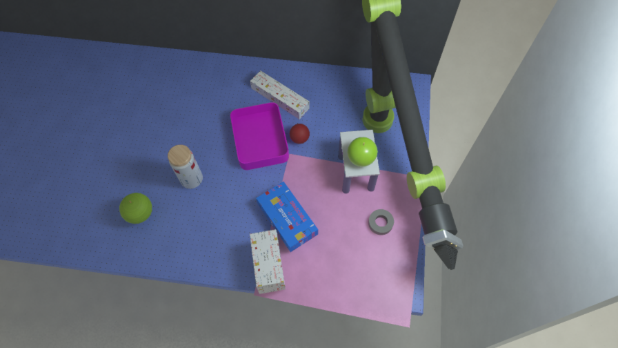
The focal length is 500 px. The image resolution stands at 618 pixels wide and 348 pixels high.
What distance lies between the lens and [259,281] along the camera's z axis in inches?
45.55

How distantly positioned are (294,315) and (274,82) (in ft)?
3.474

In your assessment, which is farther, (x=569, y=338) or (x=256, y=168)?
(x=569, y=338)

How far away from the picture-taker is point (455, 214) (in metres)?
2.016

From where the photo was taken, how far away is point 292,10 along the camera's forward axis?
1.341 meters

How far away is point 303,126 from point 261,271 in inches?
16.66

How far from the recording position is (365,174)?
1232 millimetres

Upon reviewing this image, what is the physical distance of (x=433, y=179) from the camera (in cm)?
117.1

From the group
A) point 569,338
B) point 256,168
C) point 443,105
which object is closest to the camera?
point 256,168

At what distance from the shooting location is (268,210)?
127.2 centimetres

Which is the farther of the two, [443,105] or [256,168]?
[443,105]

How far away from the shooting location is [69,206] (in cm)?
132.7

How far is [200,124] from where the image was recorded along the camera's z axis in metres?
1.435

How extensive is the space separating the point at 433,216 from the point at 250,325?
46.80 inches

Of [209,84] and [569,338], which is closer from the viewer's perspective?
[209,84]

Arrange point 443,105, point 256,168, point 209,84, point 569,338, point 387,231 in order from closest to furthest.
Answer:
point 387,231, point 256,168, point 209,84, point 569,338, point 443,105

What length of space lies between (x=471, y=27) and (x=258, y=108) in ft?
5.857

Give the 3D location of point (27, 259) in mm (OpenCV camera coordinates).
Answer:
(-718, 219, 1263)

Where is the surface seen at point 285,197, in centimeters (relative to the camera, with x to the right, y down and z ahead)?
(-6.2, 6.0, 128.8)

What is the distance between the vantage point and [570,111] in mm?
1073

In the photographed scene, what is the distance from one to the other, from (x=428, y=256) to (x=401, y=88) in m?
1.202

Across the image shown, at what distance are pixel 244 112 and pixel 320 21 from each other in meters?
0.331

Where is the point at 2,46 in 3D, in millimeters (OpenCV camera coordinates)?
(-970, -402, 1569)
